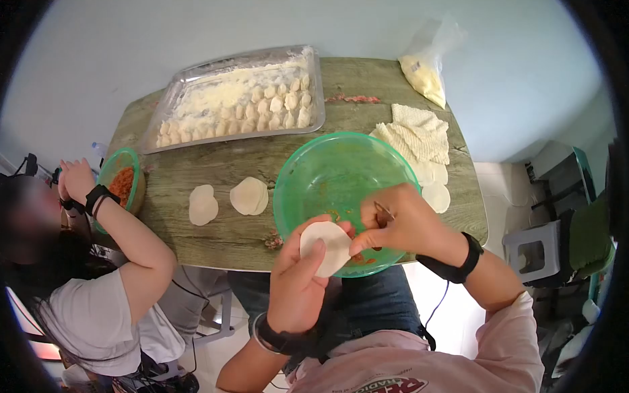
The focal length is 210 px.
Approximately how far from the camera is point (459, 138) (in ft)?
1.417

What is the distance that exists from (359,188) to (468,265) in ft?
0.829

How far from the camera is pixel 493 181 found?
1.144 m

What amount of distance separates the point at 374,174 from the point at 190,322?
624 mm

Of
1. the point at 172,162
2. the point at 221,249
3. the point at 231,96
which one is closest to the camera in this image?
the point at 221,249

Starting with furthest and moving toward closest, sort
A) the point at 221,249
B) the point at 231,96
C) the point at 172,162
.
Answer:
the point at 231,96
the point at 172,162
the point at 221,249

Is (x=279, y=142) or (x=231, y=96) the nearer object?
(x=279, y=142)

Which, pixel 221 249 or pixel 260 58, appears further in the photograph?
pixel 260 58

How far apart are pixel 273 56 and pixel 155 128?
409mm

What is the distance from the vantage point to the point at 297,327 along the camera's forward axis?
189 mm

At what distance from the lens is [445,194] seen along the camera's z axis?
38.5 centimetres

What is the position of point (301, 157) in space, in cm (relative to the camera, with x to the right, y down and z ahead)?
(-2.1, -6.4, 33.7)

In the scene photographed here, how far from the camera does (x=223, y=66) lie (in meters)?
0.513

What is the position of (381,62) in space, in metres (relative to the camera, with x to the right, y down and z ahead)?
(0.215, -0.418, 0.524)

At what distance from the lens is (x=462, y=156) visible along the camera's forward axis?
416mm

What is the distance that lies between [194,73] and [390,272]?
33.77 inches

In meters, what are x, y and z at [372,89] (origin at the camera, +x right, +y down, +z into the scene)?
(0.156, -0.284, 0.486)

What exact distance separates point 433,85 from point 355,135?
1.128ft

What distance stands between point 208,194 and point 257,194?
0.378ft

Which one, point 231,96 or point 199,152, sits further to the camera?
point 231,96

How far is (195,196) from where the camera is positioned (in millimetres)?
395

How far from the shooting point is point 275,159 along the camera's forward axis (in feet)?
1.391

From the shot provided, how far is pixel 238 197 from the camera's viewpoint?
1.275ft
